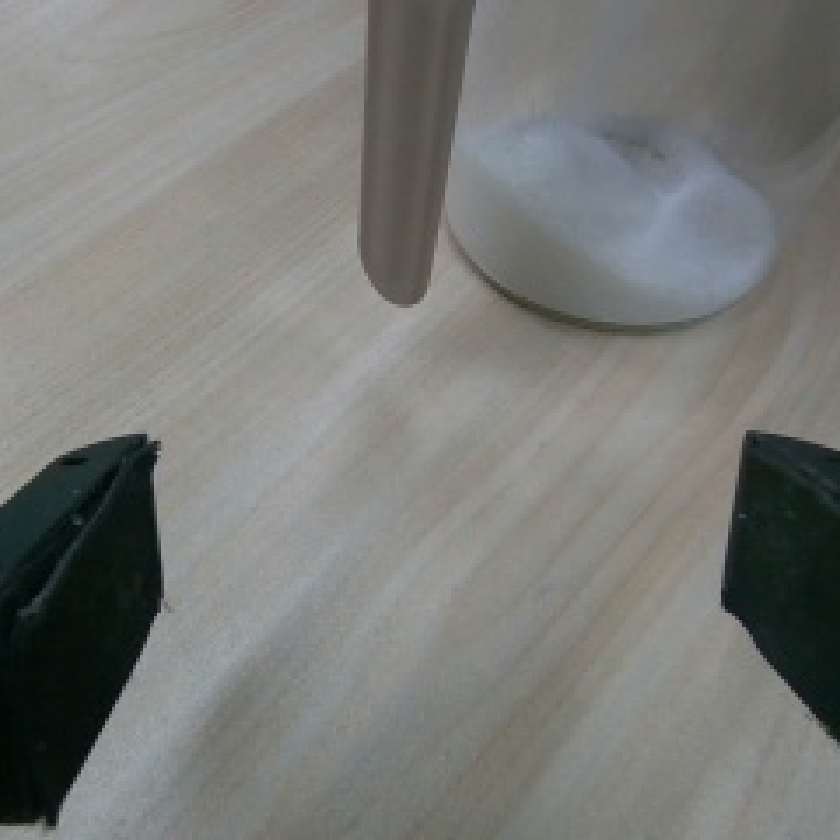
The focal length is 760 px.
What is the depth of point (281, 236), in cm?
18.5
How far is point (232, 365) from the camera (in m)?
0.16
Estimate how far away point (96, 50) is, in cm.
22.9
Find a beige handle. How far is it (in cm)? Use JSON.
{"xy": [404, 36], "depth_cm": 10.6}
